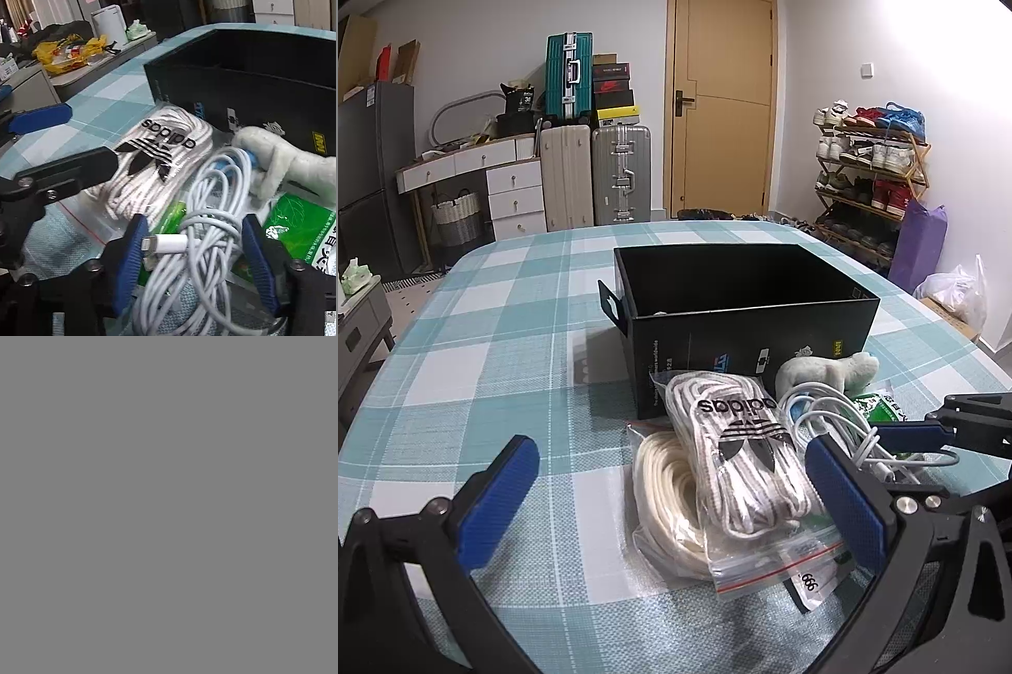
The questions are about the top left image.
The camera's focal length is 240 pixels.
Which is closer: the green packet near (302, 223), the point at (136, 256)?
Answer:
the point at (136, 256)
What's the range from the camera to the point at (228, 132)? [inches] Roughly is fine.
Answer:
7 inches
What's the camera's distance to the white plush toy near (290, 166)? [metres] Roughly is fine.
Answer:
0.13 metres
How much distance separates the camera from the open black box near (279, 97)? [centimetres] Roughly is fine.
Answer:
12 centimetres
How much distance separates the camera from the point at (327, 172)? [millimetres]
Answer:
115 millimetres
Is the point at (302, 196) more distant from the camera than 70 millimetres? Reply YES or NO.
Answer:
YES
